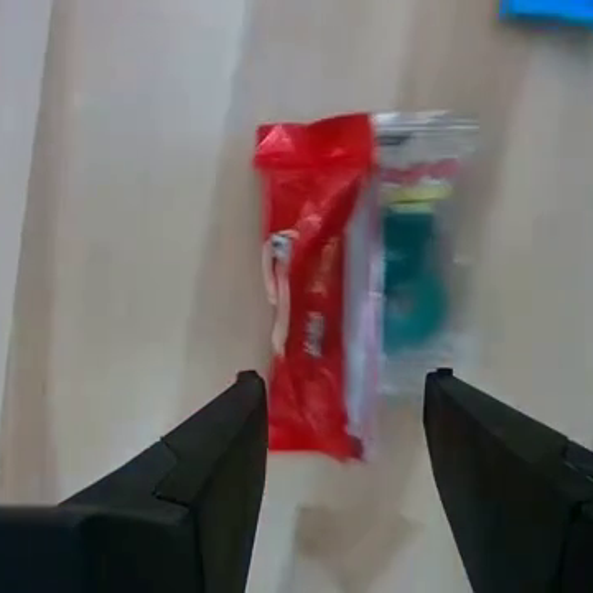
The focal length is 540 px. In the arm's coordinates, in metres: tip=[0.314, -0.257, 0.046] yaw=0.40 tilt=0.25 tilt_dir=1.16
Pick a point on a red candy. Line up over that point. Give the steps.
Red candy: pixel (315, 282)
Spot straight below the gripper: (322, 360)
Offset right in the picture: about -0.002 m
Offset up in the picture: about 0.019 m
Picture right, in the arm's axes = (cos(yaw), sin(yaw)) = (cos(0.40), sin(0.40)) = (0.921, 0.389)
Picture up, in the arm's axes = (-sin(yaw), cos(yaw)) = (-0.389, 0.921)
Move = offset right * picture right + offset up * picture up = -0.002 * (0.921, 0.389) + 0.019 * (-0.389, 0.921) = (-0.009, 0.017) m
Target = tip + move = (0.314, -0.257) + (-0.009, 0.017) = (0.305, -0.240) m
Length of the move = sqrt((-0.009)^2 + 0.017^2) = 0.019 m
Lined up before the move (within 0.02 m)? 0.019 < 0.02, so yes
